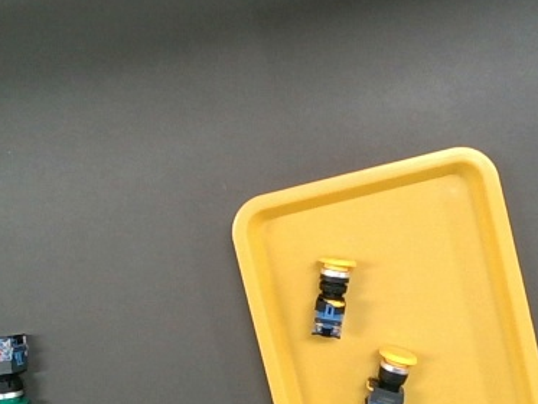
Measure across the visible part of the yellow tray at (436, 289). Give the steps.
True span ≈ 26.6 cm
Edges: (264, 365), (526, 304)
Apparent span = √((526 - 264)² + (365 - 304)²) = 269 px
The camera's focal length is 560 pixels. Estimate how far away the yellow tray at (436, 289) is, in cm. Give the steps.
Depth = focal length × true span / apparent span = 560 × 26.6 / 269 = 55.4 cm
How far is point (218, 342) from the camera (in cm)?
59.9
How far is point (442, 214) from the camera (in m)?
0.568
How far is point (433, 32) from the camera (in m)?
0.562
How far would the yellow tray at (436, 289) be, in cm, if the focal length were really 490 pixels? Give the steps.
Depth = focal length × true span / apparent span = 490 × 26.6 / 269 = 48.5 cm
